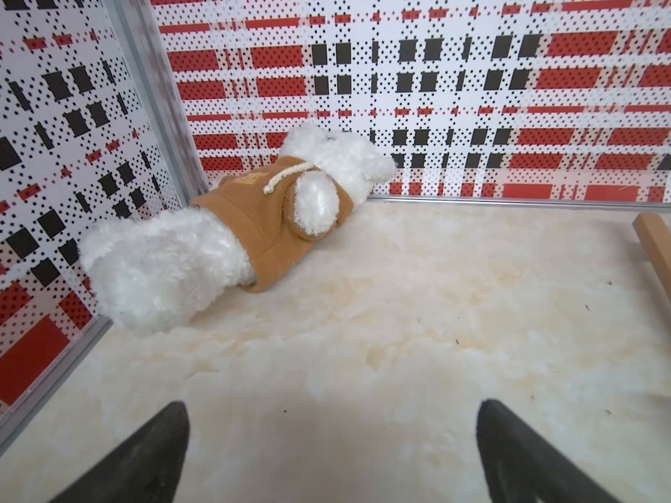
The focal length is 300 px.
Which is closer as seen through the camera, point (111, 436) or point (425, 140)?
point (111, 436)

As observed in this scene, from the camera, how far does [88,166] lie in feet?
1.074

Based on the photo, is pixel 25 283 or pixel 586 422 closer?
pixel 586 422

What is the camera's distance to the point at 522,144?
420 millimetres

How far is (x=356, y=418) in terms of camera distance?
20.5 cm

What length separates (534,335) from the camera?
250 mm

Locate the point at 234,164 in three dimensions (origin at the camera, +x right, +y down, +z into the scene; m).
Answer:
(-0.164, -0.132, 0.481)

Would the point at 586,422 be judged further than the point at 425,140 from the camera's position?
No

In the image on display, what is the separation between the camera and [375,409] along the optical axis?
0.210 meters

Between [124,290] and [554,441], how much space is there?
0.907ft

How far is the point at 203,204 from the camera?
0.871 ft

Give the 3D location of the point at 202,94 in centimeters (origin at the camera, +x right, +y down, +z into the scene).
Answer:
(-18.9, -20.9, 41.9)

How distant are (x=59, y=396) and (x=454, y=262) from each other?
0.365 meters

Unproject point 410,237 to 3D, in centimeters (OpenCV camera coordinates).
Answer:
(9.0, -1.6, 35.8)

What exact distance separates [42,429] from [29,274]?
0.144m

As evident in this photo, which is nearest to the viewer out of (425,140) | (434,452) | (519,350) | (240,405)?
(434,452)

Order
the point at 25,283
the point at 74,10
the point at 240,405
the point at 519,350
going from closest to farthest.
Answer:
the point at 240,405, the point at 519,350, the point at 25,283, the point at 74,10

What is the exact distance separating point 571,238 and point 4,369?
0.581 meters

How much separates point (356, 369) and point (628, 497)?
0.545 feet

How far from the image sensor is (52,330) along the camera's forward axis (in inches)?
11.80

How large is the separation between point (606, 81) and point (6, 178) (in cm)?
63.7

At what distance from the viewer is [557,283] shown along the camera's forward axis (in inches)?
11.50

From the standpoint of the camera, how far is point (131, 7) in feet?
1.125
